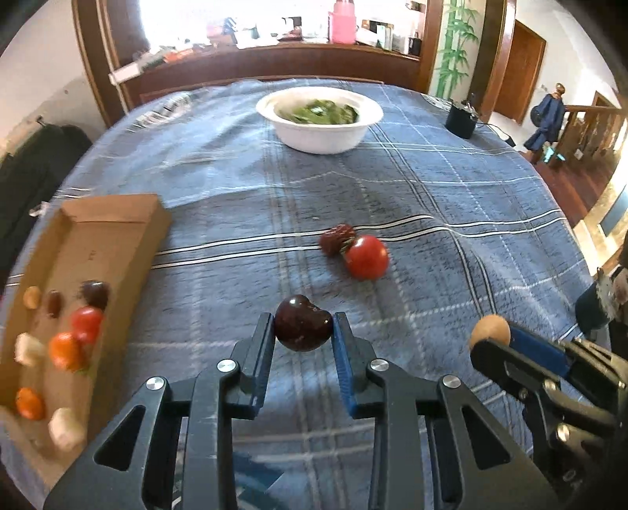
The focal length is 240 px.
The width across the dark cherry at (304, 326) works out to 2.8cm.
The distance from the camera to the cardboard tray is 20.5cm.
In terms of distance to the camera, between the red tomato at (367, 257) and the dark cherry at (304, 326) the larger belongs to the red tomato.
